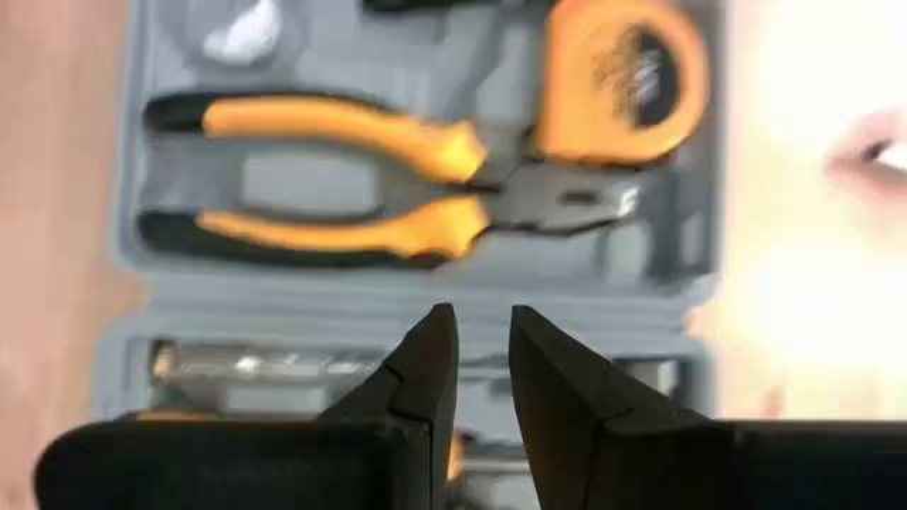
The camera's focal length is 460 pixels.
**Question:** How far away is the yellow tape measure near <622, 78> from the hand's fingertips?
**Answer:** Approximately 10.6 cm

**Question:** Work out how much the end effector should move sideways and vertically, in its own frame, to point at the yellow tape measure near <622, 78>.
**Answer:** Right: 4.8 cm, up: 5.7 cm

